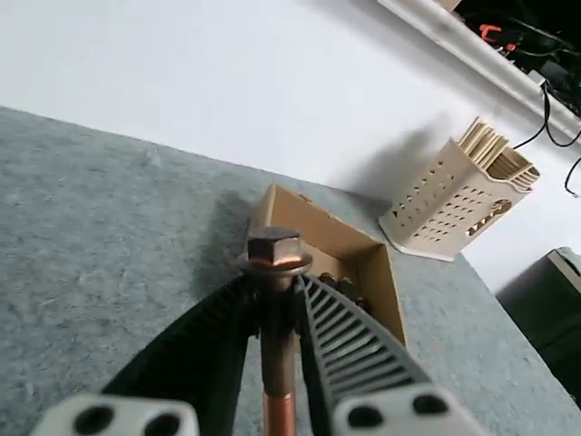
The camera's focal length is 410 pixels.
So how far away from us is the point at (358, 143) in this picture? [mm] No need to be exact. Say it as you would aloud.
Answer:
five hundred sixty-three millimetres
Tell me how far into the scene the point at (493, 136) sits, measured from the camera. [mm] No need to be exact. Say it as you would aloud.
Answer:
five hundred forty-two millimetres
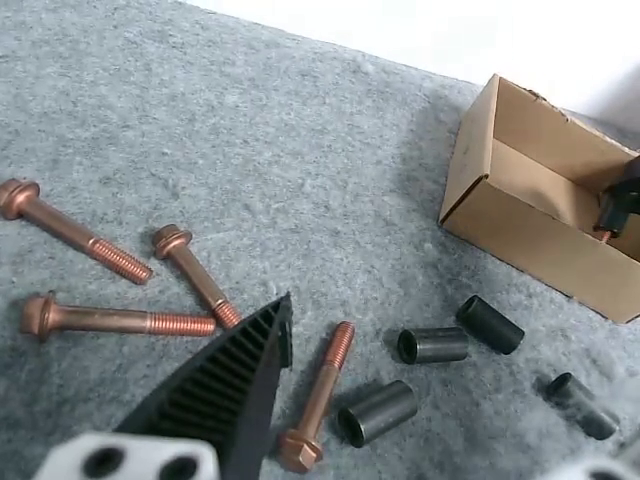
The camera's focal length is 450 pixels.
So how far away from us is the point at (279, 417) in this picture? [mm] No need to be exact. Say it as you would aloud.
Answer:
one hundred ninety-six millimetres
Tell me how far into the scene the point at (40, 183) sits, measured from the camera. [mm] No need to be exact. Say it as you would aloud.
Answer:
two hundred twenty-four millimetres
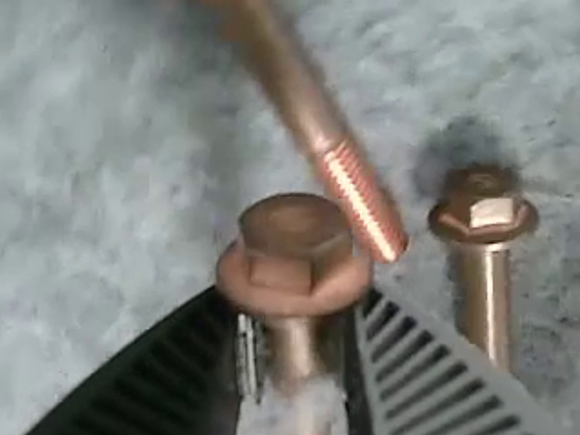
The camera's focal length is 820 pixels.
So how far away from us is the point at (484, 201) in this picture? [mm] No need to be exact. Say it as you would aloud.
Answer:
one hundred forty-nine millimetres
Tell me how far into the scene the point at (106, 101) sits, measured from the camera. [mm] No need to be exact. Say it as you would aloud.
Answer:
one hundred fifty-five millimetres
